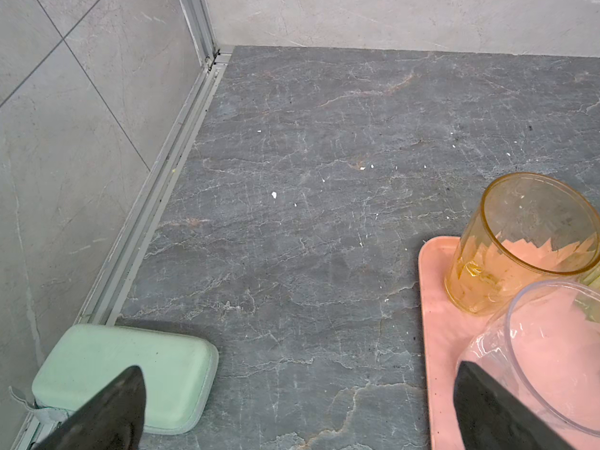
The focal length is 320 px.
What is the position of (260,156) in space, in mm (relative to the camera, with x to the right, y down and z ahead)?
(-59, -97, 475)

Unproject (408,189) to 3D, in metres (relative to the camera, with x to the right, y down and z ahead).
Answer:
(0.146, -0.046, 0.428)

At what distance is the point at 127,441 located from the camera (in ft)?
0.28

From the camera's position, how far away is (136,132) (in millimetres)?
492

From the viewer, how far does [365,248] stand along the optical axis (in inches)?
15.47

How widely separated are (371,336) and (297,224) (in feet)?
0.50

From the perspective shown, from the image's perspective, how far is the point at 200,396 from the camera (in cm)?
29.7

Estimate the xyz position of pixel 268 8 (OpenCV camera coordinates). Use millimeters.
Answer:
(-59, -378, 577)

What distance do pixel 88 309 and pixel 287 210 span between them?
0.29 m

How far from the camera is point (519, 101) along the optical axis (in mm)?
490

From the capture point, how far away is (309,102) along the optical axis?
1.715ft

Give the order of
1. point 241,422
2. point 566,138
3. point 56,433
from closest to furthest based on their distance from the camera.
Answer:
point 56,433
point 241,422
point 566,138

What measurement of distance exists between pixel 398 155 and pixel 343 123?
0.10 metres

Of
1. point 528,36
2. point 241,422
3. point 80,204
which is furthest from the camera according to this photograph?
point 528,36

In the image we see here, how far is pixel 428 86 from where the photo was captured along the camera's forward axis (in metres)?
0.52

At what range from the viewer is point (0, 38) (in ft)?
0.95

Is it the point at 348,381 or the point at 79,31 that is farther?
the point at 79,31

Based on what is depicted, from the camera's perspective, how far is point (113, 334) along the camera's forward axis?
1.086ft

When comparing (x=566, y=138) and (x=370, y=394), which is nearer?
(x=370, y=394)

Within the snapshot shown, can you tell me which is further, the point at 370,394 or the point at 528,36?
the point at 528,36

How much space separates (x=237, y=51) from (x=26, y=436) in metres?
0.61

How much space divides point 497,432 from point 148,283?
1.285 feet

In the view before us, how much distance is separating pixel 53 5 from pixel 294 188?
0.33m
